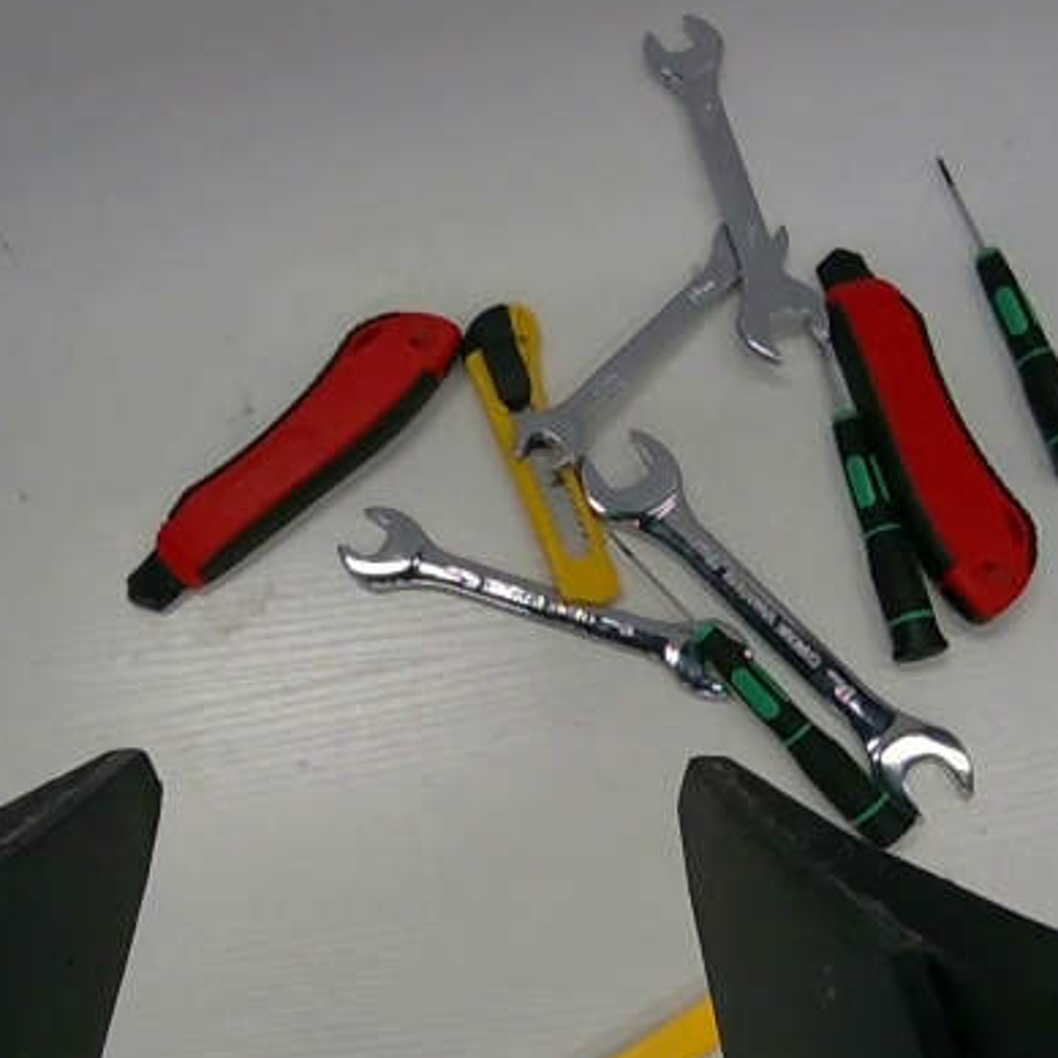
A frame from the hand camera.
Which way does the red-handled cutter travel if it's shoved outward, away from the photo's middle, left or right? Right.
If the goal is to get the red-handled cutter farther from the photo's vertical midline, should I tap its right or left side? Left.
